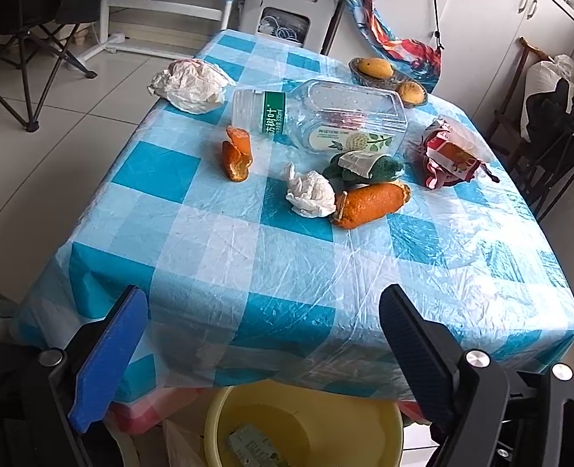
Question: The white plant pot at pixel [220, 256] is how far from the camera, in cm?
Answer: There isn't a white plant pot in this view.

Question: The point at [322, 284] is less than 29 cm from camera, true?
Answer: yes

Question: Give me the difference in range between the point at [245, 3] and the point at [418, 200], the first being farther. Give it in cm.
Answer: 77.2 cm

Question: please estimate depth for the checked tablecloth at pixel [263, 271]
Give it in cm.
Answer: 20.4 cm

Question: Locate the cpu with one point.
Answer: No cpu in view, so I can't say.

